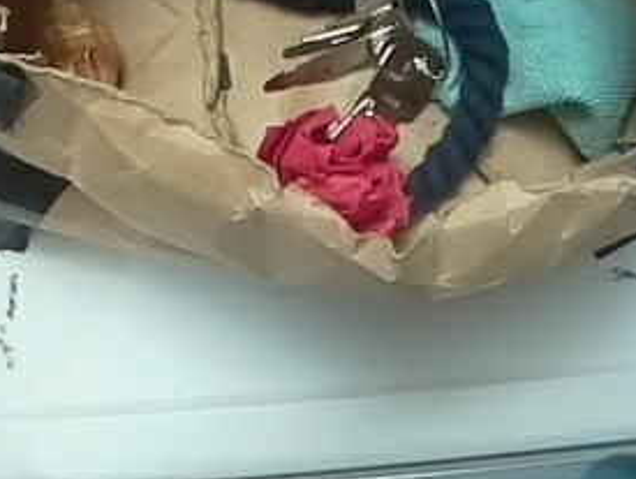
From the look of it, pixel x=602, y=355 is 11.6 inches from the camera.
From the look of it, pixel x=630, y=146 is 10.9 inches from the camera.
From the look of it, pixel x=35, y=248 is 11.2 inches from the camera.
From the look of it, pixel x=167, y=271 is 11.3 inches from the camera.
From the look of it, pixel x=486, y=364 is 11.5 inches from the camera.
From the look of it, pixel x=611, y=339 is 11.7 inches from the camera.
Seen from the camera, pixel x=398, y=276 lies at a depth of 6.7 inches.
distance from pixel x=602, y=355 to pixel x=486, y=364 is roughly 1.8 inches
